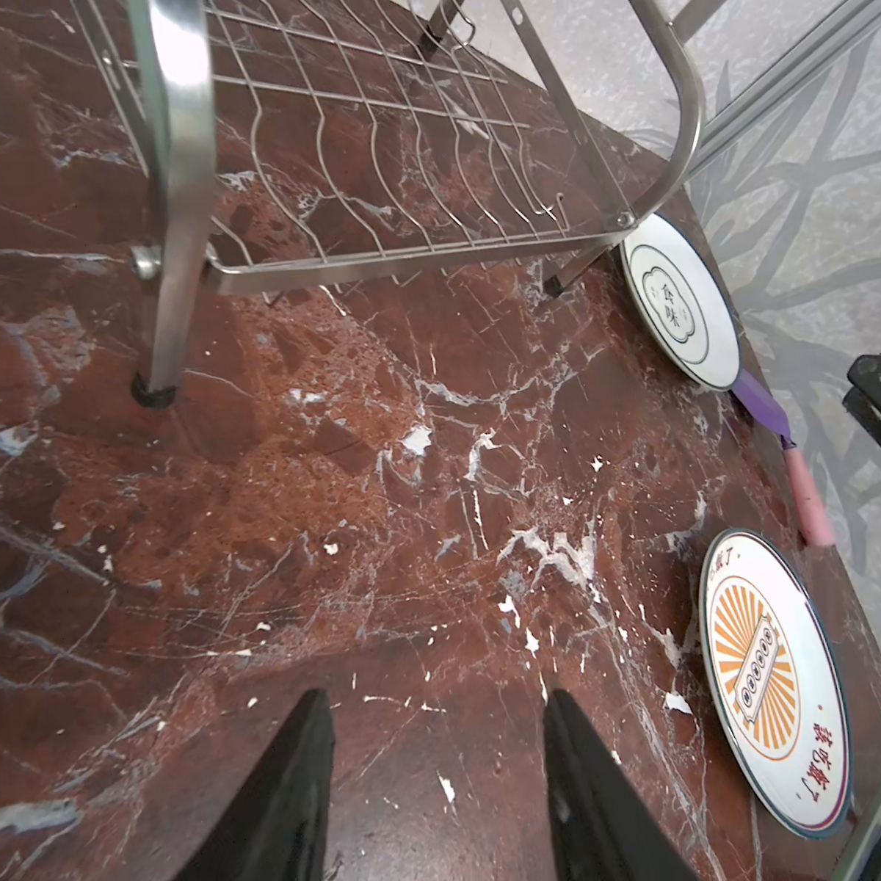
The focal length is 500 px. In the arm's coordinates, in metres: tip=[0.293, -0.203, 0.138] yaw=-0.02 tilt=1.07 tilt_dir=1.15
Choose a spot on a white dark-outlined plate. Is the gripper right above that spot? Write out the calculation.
White dark-outlined plate: pixel (773, 677)
Spot straight below the gripper: (245, 719)
Gap right in the picture ≈ 0.408 m
Gap up in the picture ≈ 0.021 m
Picture right, in the arm's axes = (cos(yaw), sin(yaw)) = (cos(-0.02), sin(-0.02)) = (1.000, -0.020)
Picture up, in the arm's axes = (-sin(yaw), cos(yaw)) = (0.020, 1.000)
Move = gap right × picture right + gap up × picture up = 0.408 × (1.000, -0.020) + 0.021 × (0.020, 1.000) = (0.408, 0.013) m
New position = tip + move = (0.293, -0.203) + (0.408, 0.013) = (0.701, -0.190) m
Length of the move = √(0.408² + 0.013²) = 0.408 m
Lined up (within 0.02 m)? 0.408 ≥ 0.02, so no
